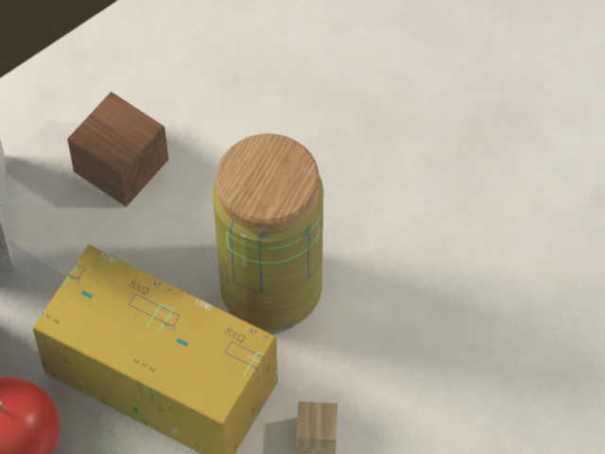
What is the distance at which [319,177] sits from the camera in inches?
49.01

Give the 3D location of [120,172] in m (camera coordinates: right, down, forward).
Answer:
(-0.119, -0.036, 1.364)

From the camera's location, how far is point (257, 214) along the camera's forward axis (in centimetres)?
123.1

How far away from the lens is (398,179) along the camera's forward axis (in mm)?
1414

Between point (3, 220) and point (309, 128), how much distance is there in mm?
227

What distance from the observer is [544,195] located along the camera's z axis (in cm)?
140.8

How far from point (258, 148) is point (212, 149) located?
0.580 ft

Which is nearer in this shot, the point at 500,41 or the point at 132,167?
the point at 132,167

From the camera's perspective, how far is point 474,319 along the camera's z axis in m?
1.36

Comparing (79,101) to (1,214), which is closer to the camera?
(1,214)

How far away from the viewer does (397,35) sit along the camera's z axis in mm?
1469

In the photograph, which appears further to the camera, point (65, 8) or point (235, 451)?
point (65, 8)

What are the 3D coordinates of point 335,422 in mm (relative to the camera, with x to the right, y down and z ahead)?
(20, 122, 1303)

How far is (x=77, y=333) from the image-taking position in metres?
1.28

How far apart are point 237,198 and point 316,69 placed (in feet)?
0.80

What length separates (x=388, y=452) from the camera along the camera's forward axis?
4.331ft

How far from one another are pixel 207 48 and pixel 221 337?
0.877 ft
